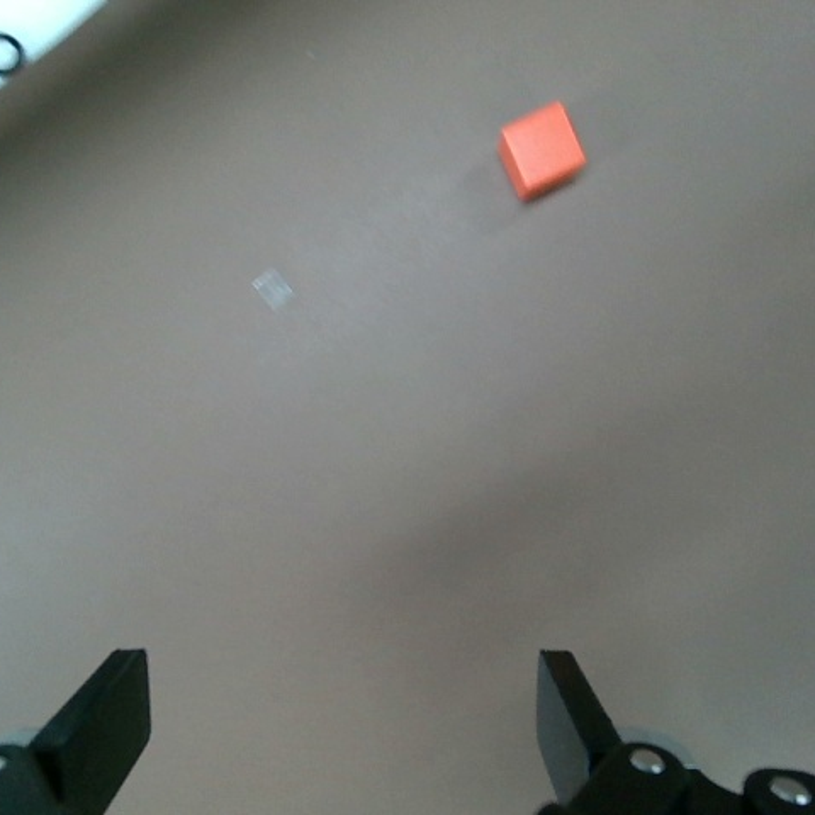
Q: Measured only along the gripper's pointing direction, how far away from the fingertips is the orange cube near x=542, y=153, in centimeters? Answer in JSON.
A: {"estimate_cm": 35.3}
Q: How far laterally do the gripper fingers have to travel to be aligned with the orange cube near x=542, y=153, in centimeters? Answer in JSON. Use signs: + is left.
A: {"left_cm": -12.7}
